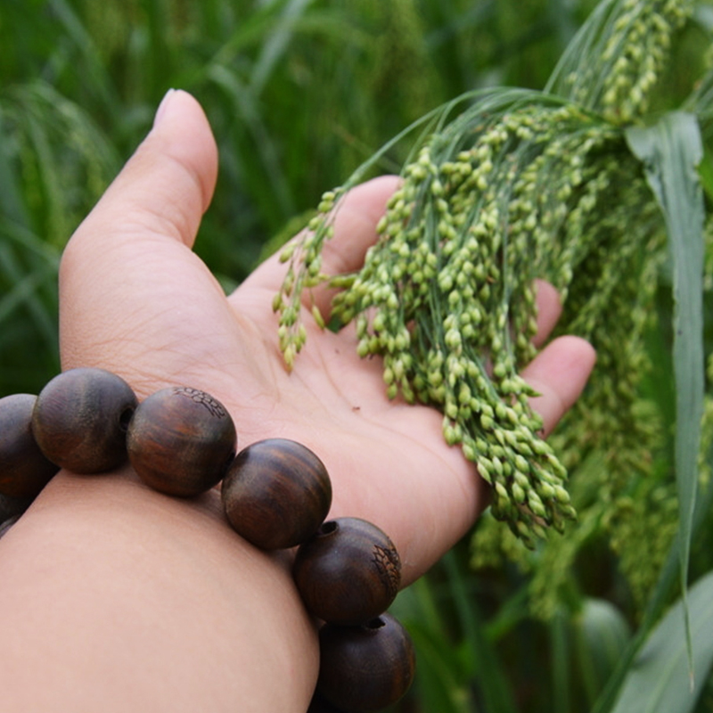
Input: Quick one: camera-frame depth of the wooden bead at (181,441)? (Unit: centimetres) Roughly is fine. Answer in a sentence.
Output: From the viewpoint of this photo, the wooden bead at (181,441) is 27 centimetres away.
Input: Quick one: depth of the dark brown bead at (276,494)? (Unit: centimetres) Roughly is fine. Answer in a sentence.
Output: From the viewpoint of this photo, the dark brown bead at (276,494) is 27 centimetres away.
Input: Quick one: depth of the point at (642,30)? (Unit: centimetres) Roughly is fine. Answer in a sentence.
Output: From the viewpoint of this photo, the point at (642,30) is 34 centimetres away.
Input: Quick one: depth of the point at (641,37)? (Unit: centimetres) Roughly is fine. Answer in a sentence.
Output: From the viewpoint of this photo, the point at (641,37) is 35 centimetres away.
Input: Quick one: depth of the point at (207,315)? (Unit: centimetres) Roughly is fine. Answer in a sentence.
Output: From the viewpoint of this photo, the point at (207,315) is 32 centimetres away.
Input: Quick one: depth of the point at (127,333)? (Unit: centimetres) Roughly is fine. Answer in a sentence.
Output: From the viewpoint of this photo, the point at (127,333) is 31 centimetres away.
